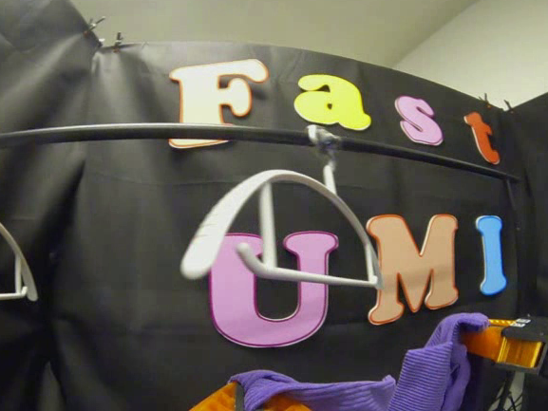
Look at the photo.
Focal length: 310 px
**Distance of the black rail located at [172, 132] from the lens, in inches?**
10.2 inches

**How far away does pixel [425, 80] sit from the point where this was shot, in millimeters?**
1019 millimeters

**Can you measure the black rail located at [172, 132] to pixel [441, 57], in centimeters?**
208.3 centimeters

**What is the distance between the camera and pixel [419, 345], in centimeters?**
65.3 centimeters

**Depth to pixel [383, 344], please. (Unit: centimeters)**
62.9 centimeters

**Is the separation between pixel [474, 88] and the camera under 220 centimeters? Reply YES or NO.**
YES

